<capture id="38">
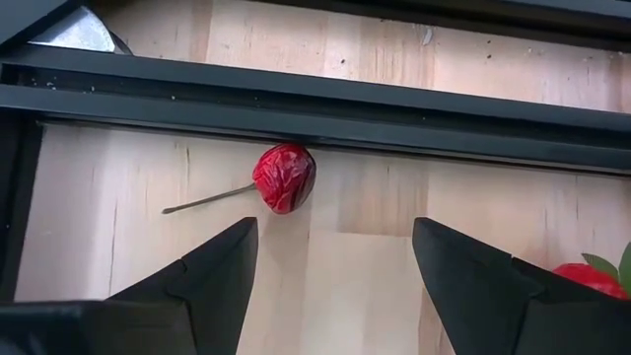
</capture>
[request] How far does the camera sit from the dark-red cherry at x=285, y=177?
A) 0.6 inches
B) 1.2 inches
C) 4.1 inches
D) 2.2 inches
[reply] C
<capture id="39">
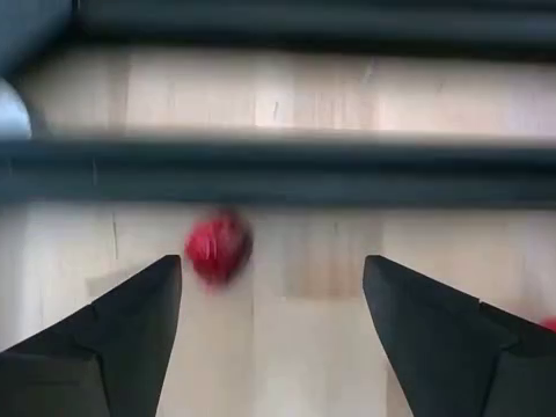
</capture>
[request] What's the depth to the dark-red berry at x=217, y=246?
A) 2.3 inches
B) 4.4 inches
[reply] B
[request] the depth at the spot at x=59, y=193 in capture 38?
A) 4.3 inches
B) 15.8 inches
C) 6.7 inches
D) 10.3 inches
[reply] A
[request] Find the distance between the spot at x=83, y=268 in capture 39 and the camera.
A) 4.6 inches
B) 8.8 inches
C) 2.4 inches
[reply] A
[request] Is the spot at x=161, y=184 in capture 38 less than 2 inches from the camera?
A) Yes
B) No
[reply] B
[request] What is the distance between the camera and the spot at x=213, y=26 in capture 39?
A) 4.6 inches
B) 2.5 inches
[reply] A
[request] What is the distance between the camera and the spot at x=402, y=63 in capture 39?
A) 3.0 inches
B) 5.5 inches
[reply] B
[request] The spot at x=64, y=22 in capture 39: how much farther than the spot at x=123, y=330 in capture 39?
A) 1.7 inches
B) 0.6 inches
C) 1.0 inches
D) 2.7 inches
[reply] A
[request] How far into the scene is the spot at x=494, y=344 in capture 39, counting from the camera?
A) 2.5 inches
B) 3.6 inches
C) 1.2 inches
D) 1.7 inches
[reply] A
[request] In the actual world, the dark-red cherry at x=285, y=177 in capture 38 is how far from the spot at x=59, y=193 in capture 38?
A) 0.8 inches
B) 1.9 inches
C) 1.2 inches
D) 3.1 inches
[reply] D
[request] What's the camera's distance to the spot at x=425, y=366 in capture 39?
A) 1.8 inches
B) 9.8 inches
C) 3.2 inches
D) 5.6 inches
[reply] C
